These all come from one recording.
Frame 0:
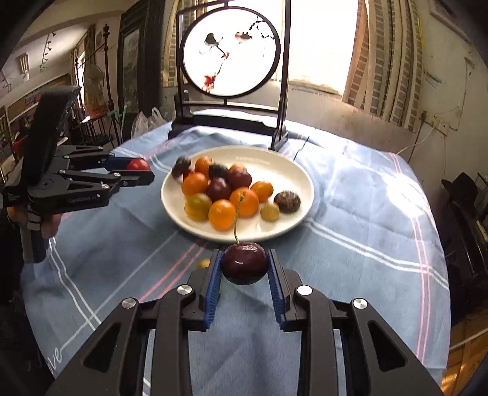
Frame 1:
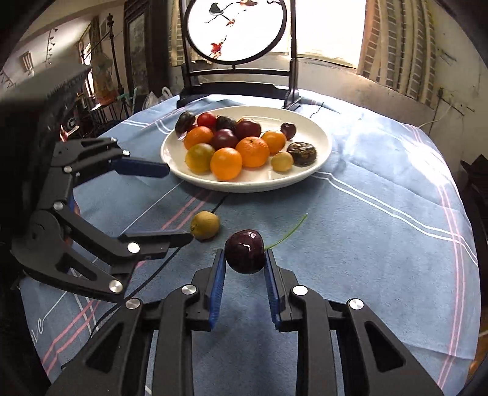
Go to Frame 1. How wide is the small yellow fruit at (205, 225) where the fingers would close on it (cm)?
2.8
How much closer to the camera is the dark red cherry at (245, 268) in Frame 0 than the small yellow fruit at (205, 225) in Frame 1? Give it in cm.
6.3
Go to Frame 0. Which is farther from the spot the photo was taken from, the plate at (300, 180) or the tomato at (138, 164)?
plate
